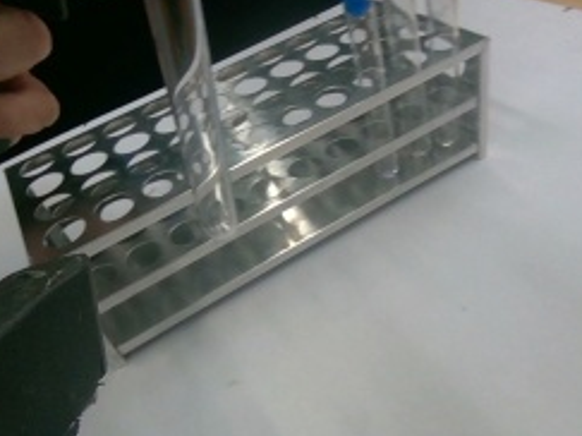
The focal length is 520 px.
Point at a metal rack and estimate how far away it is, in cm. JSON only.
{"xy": [101, 197], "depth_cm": 23.6}
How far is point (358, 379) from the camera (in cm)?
22.8
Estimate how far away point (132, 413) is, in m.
0.241
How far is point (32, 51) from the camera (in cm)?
18.6
